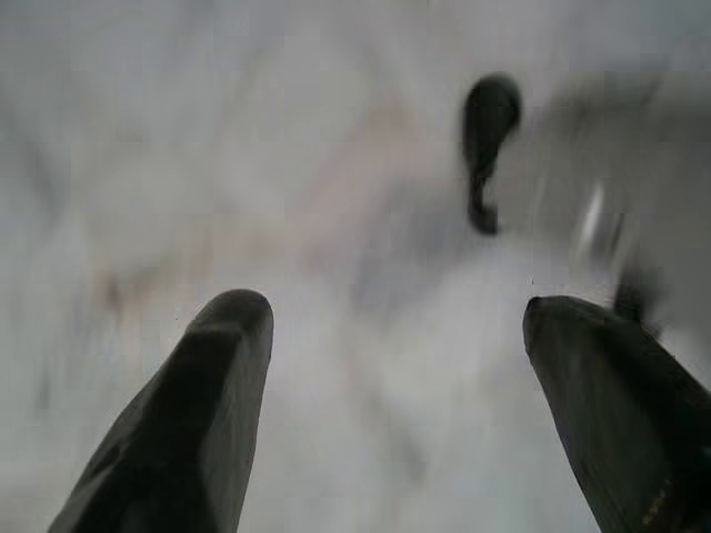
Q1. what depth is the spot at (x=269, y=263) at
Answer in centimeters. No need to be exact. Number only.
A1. 63

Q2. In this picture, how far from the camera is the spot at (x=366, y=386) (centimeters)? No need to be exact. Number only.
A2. 66

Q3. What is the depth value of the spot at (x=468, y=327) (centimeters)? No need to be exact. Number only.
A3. 63

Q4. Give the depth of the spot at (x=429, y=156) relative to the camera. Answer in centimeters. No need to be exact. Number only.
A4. 60

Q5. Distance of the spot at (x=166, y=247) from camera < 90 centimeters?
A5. Yep.

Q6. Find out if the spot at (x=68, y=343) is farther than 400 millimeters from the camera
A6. Yep.

